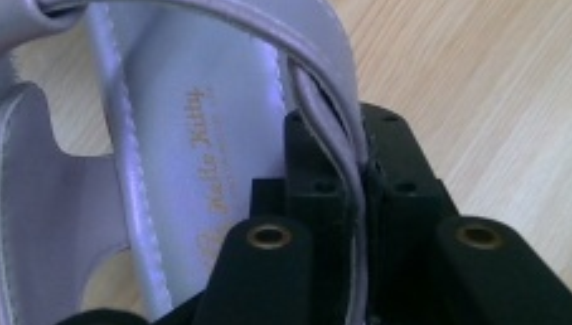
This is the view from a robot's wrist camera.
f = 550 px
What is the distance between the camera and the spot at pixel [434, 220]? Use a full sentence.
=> The distance from the camera to the spot at pixel [434, 220] is 8.0 cm.
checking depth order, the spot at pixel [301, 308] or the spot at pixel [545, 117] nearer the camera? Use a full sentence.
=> Between the spot at pixel [545, 117] and the spot at pixel [301, 308], the nearer to the camera turns out to be the spot at pixel [301, 308].
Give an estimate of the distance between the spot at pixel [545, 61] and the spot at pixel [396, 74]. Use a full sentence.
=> Measured in 3D, the distance from the spot at pixel [545, 61] to the spot at pixel [396, 74] is 5.8 cm.
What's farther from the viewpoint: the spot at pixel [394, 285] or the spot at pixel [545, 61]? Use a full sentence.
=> Of the pair the spot at pixel [394, 285] and the spot at pixel [545, 61], the one farther out is the spot at pixel [545, 61].
